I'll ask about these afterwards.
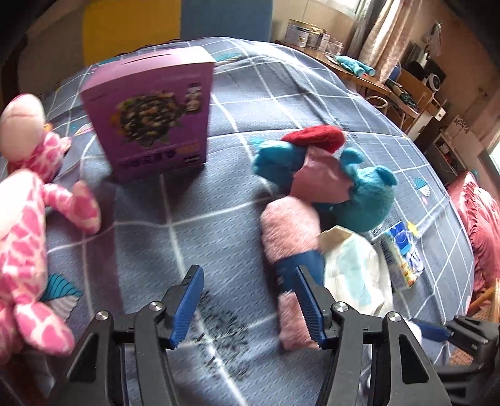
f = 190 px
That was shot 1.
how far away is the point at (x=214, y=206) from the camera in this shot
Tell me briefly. Close to 182 millimeters.
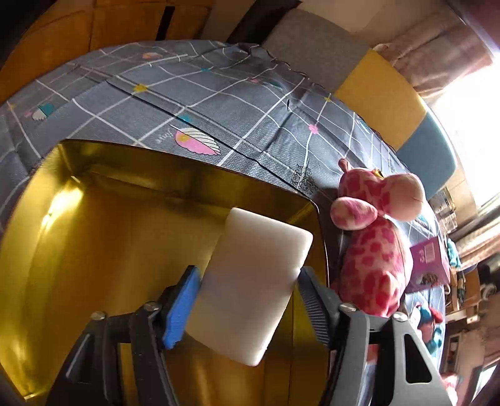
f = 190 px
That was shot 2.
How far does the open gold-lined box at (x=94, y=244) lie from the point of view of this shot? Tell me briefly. Depth: 132 millimeters.
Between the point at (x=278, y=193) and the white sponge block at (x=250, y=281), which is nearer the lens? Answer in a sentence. The white sponge block at (x=250, y=281) is closer.
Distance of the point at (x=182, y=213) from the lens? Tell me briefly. 179 millimeters.
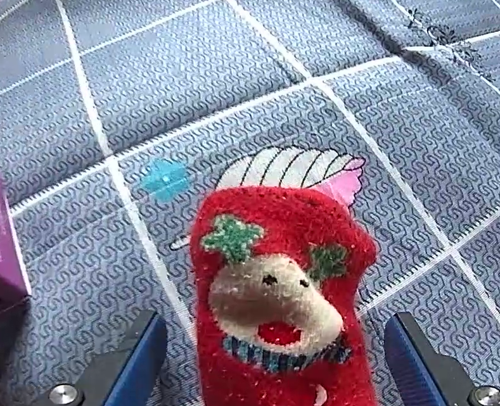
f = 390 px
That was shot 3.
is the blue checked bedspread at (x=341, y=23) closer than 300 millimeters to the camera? Yes
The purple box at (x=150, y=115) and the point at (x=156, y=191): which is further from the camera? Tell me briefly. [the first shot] Farther: the point at (x=156, y=191)
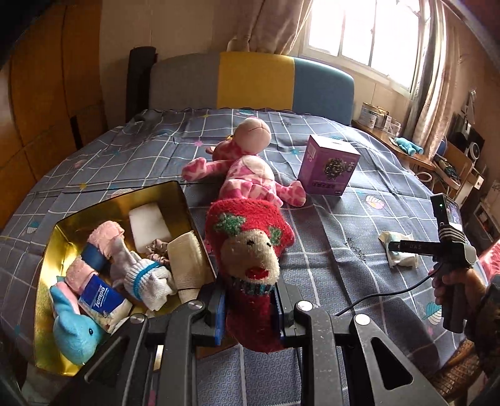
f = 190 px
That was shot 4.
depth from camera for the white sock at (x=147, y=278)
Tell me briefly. Close to 188 millimeters.
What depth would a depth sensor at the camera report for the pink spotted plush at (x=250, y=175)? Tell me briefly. Somewhere near 279 millimeters.
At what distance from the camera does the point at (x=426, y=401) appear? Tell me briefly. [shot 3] 77 millimeters.
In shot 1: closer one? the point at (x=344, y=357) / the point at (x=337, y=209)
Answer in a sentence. The point at (x=344, y=357) is closer.
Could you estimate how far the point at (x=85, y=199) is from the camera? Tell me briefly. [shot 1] About 121 millimeters.
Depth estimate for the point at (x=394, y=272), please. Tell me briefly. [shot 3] Depth: 141 millimeters.
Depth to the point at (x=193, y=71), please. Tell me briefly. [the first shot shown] Roughly 104 millimeters.
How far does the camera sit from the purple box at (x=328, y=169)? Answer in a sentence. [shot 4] I'd estimate 359 millimeters.
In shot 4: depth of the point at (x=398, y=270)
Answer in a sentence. The point at (x=398, y=270) sits about 273 millimeters away.
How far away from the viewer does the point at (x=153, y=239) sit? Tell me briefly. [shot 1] 146 millimeters or so.
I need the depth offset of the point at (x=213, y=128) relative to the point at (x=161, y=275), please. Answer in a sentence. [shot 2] That's about 109 millimeters.
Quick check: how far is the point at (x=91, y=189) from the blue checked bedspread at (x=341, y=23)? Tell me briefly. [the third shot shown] approx 173 millimeters
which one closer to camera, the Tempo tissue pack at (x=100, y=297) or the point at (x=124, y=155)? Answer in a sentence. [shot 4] The Tempo tissue pack at (x=100, y=297) is nearer the lens.
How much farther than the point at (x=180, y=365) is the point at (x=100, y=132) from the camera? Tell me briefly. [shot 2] Close to 67 millimeters.
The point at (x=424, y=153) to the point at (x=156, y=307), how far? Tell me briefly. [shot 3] Somewhere around 134 millimeters.
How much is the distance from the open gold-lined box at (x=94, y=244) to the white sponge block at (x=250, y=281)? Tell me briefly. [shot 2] Around 144 millimeters.
